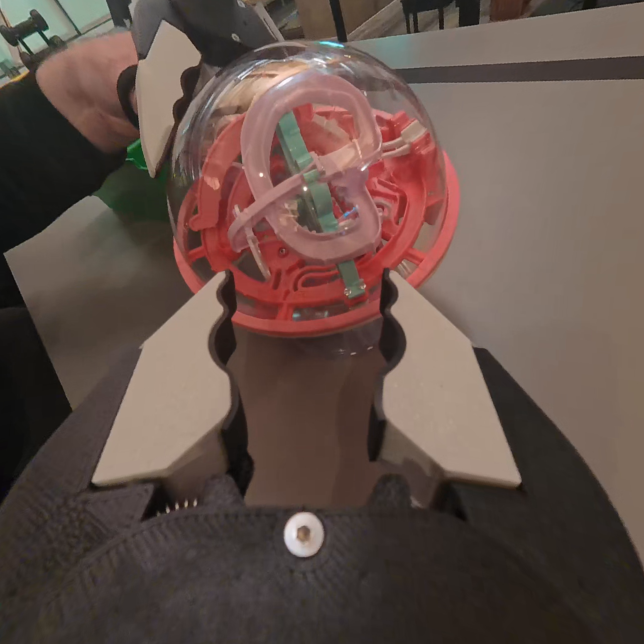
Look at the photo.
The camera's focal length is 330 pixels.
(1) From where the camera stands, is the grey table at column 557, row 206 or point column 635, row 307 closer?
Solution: point column 635, row 307
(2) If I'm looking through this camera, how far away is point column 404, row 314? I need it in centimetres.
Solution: 10.6 cm
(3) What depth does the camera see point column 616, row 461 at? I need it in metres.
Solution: 0.165 m
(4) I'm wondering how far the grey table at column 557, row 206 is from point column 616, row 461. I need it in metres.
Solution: 0.186 m
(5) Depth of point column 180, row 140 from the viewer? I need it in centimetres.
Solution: 15.5 cm
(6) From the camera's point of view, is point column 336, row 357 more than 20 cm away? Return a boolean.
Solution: true
